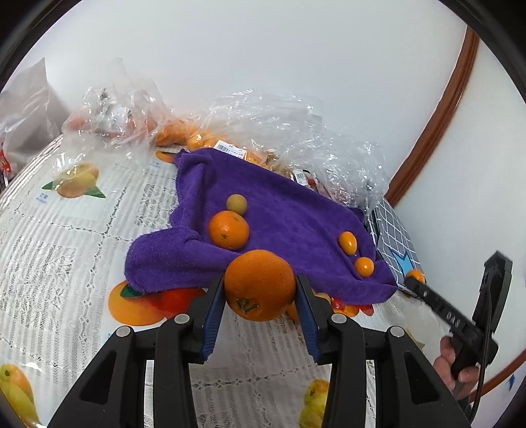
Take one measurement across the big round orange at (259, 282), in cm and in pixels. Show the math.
Real size ≈ 4.1 cm
Edge pixels: (255, 249), (264, 321)
Apparent size = sqrt((264 - 255)^2 + (321 - 249)^2) = 73 px
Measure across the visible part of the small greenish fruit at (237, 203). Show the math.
Real size ≈ 2.6 cm
Edge pixels: (227, 199), (247, 208)
Apparent size = sqrt((247 - 227)^2 + (208 - 199)^2) = 22 px
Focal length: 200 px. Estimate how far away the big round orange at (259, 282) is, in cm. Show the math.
Distance from the camera = focal length * real size / apparent size = 200 * 4.1 / 73 = 11.2 cm
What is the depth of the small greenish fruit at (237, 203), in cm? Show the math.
Distance from the camera = focal length * real size / apparent size = 200 * 2.6 / 22 = 23.6 cm
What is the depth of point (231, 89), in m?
0.360
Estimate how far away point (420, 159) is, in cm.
55.7
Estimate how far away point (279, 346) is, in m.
0.155
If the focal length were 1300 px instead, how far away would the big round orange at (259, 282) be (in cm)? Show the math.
Distance from the camera = focal length * real size / apparent size = 1300 * 4.1 / 73 = 73.0 cm
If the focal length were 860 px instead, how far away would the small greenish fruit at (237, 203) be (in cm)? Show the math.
Distance from the camera = focal length * real size / apparent size = 860 * 2.6 / 22 = 101.6 cm
